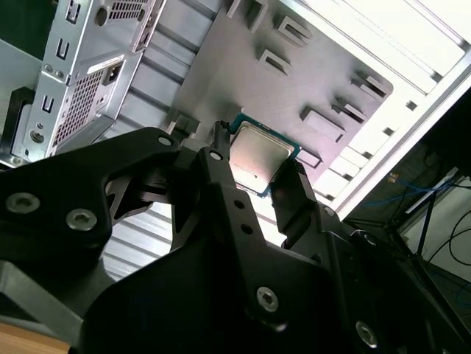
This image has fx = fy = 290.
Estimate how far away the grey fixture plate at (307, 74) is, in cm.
35.6
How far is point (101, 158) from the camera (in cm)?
8.9
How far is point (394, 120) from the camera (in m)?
0.369
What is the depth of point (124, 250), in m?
0.483
